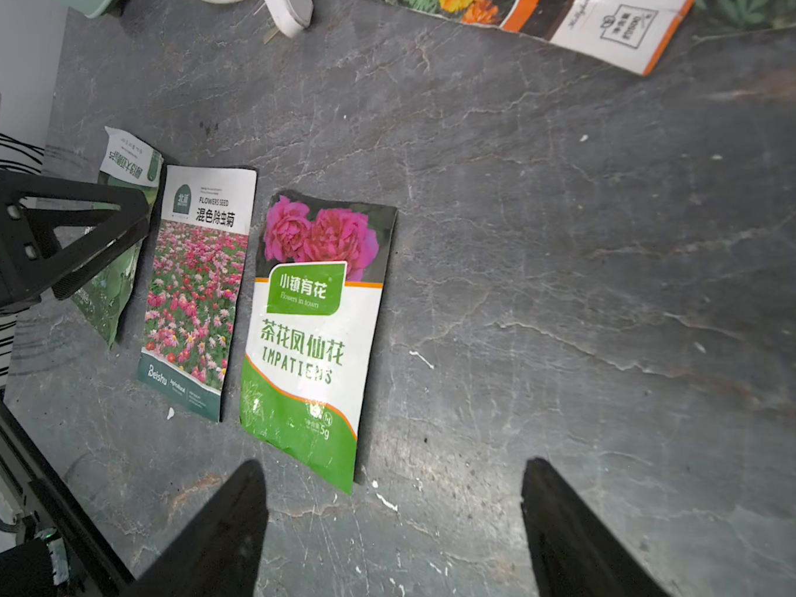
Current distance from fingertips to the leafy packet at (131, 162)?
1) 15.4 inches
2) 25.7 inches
1)
